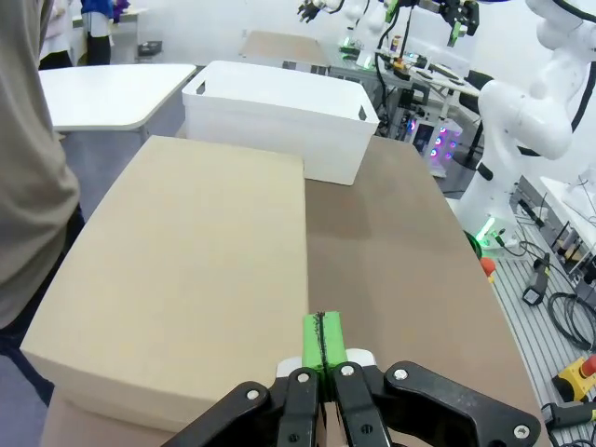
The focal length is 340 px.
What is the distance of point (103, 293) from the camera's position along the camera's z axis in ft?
0.766

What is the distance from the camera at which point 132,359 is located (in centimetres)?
20.1

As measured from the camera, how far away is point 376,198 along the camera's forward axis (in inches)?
24.99

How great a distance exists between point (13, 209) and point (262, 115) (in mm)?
418

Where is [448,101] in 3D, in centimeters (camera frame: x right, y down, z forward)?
(110.1, -95.2, 222.5)

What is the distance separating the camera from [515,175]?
67.7cm

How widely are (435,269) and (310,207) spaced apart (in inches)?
9.18

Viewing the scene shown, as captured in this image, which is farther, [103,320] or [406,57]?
[406,57]

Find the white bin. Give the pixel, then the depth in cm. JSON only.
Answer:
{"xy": [279, 116], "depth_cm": 54.6}

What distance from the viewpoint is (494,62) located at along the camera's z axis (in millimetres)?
2657

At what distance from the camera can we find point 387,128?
8.000 ft

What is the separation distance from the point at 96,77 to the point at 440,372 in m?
1.244

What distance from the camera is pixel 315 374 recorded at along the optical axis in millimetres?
103

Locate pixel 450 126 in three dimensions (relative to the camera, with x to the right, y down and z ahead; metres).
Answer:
(1.190, -0.817, 2.417)

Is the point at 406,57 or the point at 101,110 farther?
the point at 406,57

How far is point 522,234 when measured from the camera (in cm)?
82.3

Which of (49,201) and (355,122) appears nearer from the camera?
(49,201)

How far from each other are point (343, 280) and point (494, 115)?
1.776 feet
